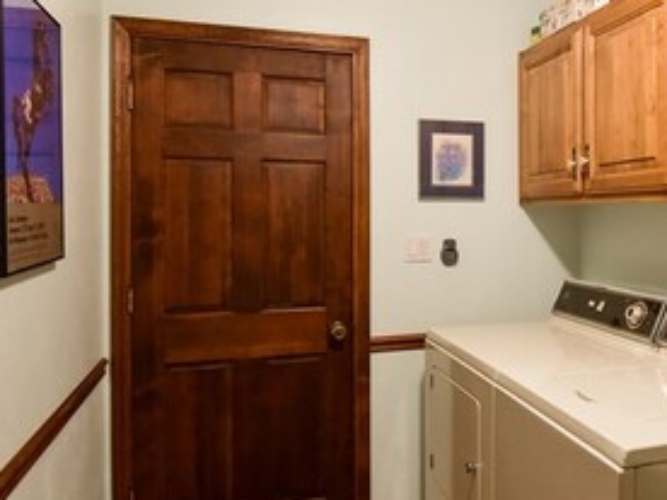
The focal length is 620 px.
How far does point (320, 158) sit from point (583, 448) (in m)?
1.63

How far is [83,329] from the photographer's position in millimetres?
2219

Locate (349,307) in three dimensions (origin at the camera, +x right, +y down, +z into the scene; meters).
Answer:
(0.10, 0.23, 2.63)

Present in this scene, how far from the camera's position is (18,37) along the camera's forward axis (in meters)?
1.52

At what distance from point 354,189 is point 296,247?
0.33 metres

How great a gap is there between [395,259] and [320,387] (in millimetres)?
604

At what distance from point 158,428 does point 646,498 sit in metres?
1.92

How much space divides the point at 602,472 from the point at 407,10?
2041 mm

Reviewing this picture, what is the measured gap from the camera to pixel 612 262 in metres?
2.47

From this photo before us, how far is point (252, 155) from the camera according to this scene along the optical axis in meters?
2.56

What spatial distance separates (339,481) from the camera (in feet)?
8.82

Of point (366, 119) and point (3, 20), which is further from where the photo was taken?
point (366, 119)

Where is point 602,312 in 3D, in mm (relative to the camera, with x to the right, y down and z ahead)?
(1013, 237, 2156)

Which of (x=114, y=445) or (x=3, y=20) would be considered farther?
(x=114, y=445)

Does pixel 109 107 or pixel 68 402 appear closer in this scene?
pixel 68 402

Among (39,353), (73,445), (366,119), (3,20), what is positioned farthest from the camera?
(366,119)

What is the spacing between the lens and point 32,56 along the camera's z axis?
1624 mm

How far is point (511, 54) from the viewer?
2.65 meters

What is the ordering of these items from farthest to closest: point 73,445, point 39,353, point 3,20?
point 73,445 > point 39,353 > point 3,20

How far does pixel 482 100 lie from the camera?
2641mm

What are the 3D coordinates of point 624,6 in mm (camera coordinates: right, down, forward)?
(918, -773, 1755)

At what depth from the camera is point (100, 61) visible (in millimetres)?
2452

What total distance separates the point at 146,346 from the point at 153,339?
35mm
